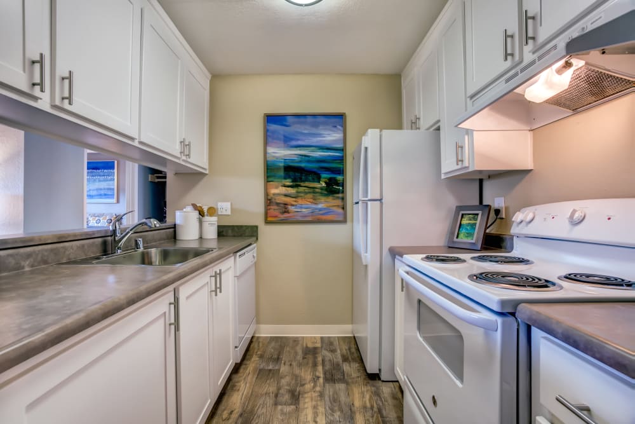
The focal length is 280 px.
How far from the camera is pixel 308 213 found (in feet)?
8.41

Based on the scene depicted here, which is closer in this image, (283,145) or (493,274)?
(493,274)

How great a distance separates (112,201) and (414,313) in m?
3.93

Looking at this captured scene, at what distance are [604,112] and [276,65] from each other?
2.17 meters

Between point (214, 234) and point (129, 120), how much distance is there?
1156 mm

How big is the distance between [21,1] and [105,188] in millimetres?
3345

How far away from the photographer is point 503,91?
3.14 feet

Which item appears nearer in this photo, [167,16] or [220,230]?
[167,16]

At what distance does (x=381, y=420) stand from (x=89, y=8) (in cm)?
234

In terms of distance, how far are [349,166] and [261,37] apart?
1211mm

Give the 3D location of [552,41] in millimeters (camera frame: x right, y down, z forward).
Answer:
(829, -604, 993)

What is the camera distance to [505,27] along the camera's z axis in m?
1.19

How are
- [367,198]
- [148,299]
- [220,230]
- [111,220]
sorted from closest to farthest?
[148,299]
[111,220]
[367,198]
[220,230]

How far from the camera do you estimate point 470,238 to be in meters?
1.66

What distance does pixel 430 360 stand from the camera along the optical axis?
1.13 meters

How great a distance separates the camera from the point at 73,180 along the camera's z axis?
267 centimetres

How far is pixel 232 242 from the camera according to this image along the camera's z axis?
2051 mm

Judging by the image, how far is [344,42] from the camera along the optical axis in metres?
2.09

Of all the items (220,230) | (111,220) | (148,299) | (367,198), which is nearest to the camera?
(148,299)

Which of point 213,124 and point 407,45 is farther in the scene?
point 213,124

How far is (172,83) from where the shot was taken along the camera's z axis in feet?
6.09

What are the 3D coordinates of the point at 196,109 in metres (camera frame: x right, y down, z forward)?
(-0.98, -0.83, 2.28)

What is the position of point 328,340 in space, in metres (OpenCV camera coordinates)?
(0.10, 1.12, 2.46)
